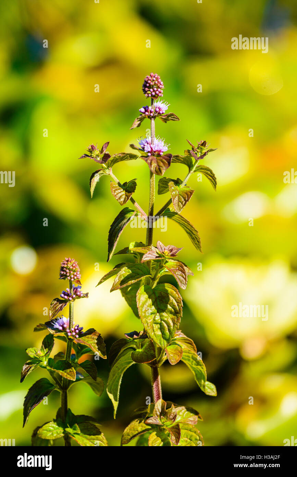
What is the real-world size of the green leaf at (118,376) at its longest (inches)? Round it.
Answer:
It comes to about 2 inches.
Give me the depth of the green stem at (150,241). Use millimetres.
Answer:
Depth: 405 millimetres.
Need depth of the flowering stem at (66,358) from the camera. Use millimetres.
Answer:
Its depth is about 411 millimetres.
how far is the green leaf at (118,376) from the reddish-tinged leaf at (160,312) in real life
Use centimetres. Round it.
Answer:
Looks like 6 centimetres.
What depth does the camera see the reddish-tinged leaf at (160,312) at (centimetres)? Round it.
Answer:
It's 38 centimetres away.
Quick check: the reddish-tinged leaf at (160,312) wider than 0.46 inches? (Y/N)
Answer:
Y
